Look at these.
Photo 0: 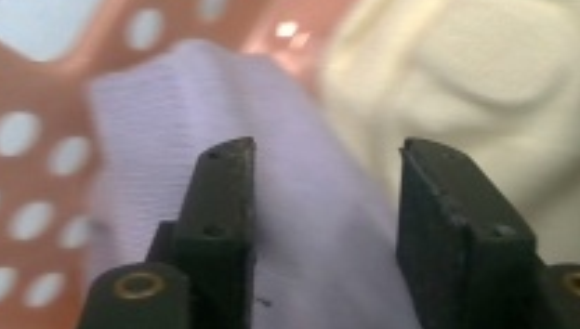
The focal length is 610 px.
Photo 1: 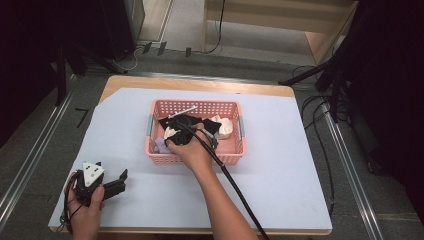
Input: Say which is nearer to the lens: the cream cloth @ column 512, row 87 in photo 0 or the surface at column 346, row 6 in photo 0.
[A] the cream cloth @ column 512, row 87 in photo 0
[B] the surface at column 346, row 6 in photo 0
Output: [A]
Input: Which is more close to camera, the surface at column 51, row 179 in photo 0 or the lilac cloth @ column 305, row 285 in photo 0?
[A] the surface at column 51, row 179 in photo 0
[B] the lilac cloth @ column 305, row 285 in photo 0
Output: [B]
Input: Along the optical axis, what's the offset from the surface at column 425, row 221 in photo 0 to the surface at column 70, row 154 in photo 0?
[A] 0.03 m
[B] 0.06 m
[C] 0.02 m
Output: [A]
